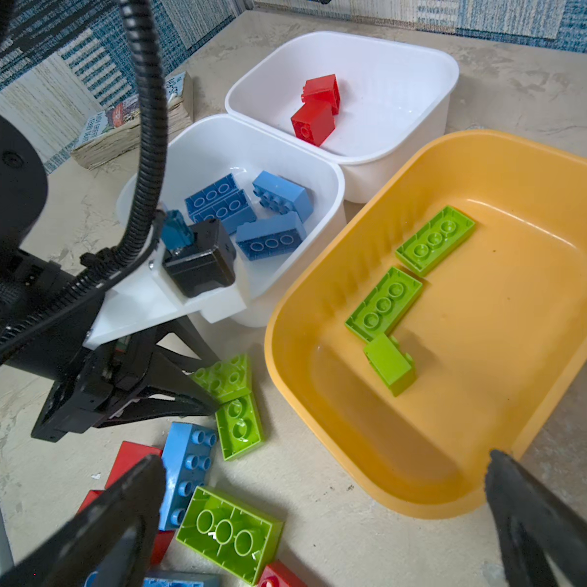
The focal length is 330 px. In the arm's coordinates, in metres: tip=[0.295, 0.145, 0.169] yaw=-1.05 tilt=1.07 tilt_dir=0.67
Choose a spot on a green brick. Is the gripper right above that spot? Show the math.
Green brick: at (228, 530)
Where the gripper would land: (366, 495)
Error right in the picture: about -0.102 m
Error up in the picture: about -0.014 m
Picture right, in the arm's axes = (cos(yaw), sin(yaw)) = (cos(-1.05), sin(-1.05)) = (0.498, -0.867)
Picture up, in the arm's axes = (-sin(yaw), cos(yaw)) = (0.867, 0.498)
Move = error right * picture right + error up * picture up = -0.102 * (0.498, -0.867) + (-0.014) * (0.867, 0.498) = (-0.063, 0.081) m
Target = tip + move = (0.295, 0.145) + (-0.063, 0.081) = (0.232, 0.226) m
Distance to move = sqrt((-0.063)^2 + 0.081^2) = 0.103 m
Lined up (within 0.02 m)? 0.103 >= 0.02, so no
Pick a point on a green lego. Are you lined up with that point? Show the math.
Green lego: at (446, 231)
Where the gripper would land: (366, 495)
Error right in the picture: about 0.078 m
Error up in the picture: about 0.190 m
Picture right, in the arm's axes = (cos(yaw), sin(yaw)) = (cos(-1.05), sin(-1.05)) = (0.498, -0.867)
Picture up, in the arm's axes = (-sin(yaw), cos(yaw)) = (0.867, 0.498)
Move = error right * picture right + error up * picture up = 0.078 * (0.498, -0.867) + 0.190 * (0.867, 0.498) = (0.204, 0.027) m
Target = tip + move = (0.295, 0.145) + (0.204, 0.027) = (0.499, 0.172) m
Distance to move = sqrt(0.204^2 + 0.027^2) = 0.206 m
Lined up (within 0.02 m)? 0.206 >= 0.02, so no
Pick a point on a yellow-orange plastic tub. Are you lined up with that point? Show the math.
Yellow-orange plastic tub: at (521, 300)
Where the gripper would land: (366, 495)
Error right in the picture: about 0.121 m
Error up in the picture: about 0.122 m
Picture right, in the arm's axes = (cos(yaw), sin(yaw)) = (cos(-1.05), sin(-1.05)) = (0.498, -0.867)
Picture up, in the arm's axes = (-sin(yaw), cos(yaw)) = (0.867, 0.498)
Move = error right * picture right + error up * picture up = 0.121 * (0.498, -0.867) + 0.122 * (0.867, 0.498) = (0.166, -0.044) m
Target = tip + move = (0.295, 0.145) + (0.166, -0.044) = (0.461, 0.101) m
Distance to move = sqrt(0.166^2 + (-0.044)^2) = 0.172 m
Lined up (within 0.02 m)? 0.172 >= 0.02, so no
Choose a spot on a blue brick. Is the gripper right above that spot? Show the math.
Blue brick: at (270, 237)
Where the gripper would land: (366, 495)
Error right in the picture: about -0.084 m
Error up in the picture: about 0.209 m
Picture right, in the arm's axes = (cos(yaw), sin(yaw)) = (cos(-1.05), sin(-1.05)) = (0.498, -0.867)
Picture up, in the arm's axes = (-sin(yaw), cos(yaw)) = (0.867, 0.498)
Move = error right * picture right + error up * picture up = -0.084 * (0.498, -0.867) + 0.209 * (0.867, 0.498) = (0.139, 0.177) m
Target = tip + move = (0.295, 0.145) + (0.139, 0.177) = (0.434, 0.322) m
Distance to move = sqrt(0.139^2 + 0.177^2) = 0.225 m
Lined up (within 0.02 m)? 0.225 >= 0.02, so no
